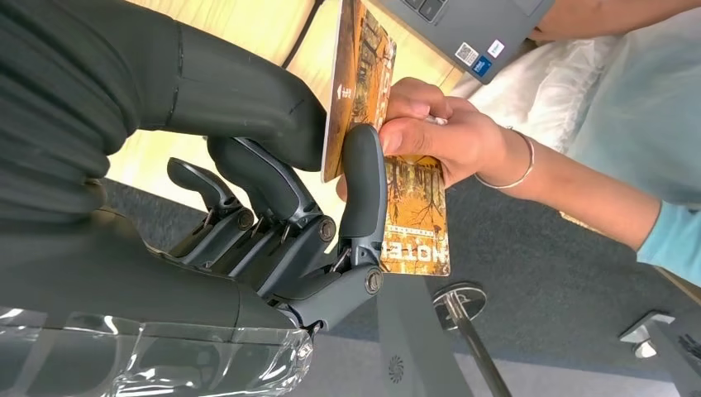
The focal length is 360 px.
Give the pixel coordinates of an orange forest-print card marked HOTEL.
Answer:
(357,83)

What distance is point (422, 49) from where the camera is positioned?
392mm

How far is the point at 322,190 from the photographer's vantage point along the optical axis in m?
0.460
